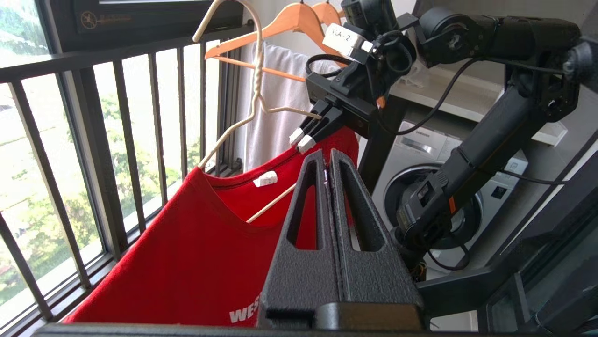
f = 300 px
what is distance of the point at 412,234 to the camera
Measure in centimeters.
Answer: 60.9
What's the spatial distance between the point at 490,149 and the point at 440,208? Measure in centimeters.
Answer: 13.8
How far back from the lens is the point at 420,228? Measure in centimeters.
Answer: 59.9
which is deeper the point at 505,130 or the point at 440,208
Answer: point at 440,208
